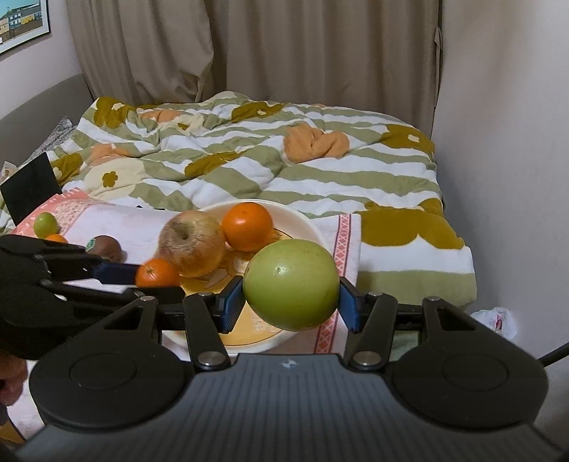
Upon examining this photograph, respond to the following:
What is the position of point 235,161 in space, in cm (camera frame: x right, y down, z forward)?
(-15.0, -16.3, 73.6)

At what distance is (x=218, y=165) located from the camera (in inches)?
29.70

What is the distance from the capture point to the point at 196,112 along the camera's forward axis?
3.745ft

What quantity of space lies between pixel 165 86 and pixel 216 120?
1.730 ft

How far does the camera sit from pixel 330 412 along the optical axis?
0.040 meters

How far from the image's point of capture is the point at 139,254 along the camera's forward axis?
0.314m

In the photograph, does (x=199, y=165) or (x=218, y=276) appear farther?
(x=199, y=165)

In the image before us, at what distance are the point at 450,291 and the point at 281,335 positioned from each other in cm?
31.9

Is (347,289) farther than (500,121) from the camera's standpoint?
No

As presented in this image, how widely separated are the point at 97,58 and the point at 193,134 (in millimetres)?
1085

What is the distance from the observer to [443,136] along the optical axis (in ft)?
3.154

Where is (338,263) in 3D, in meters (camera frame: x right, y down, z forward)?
(0.057, 0.051, 0.296)

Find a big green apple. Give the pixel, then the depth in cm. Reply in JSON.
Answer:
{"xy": [291, 284], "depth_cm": 11.4}

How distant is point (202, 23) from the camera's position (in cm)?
97.7

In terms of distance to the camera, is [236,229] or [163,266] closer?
[163,266]

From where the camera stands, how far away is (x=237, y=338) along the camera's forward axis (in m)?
0.229

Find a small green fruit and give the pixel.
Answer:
(45, 224)

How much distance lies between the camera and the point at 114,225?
0.359 meters

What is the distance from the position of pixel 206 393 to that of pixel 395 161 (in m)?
0.827

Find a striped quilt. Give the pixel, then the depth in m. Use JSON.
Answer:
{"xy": [285, 160], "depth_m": 0.798}
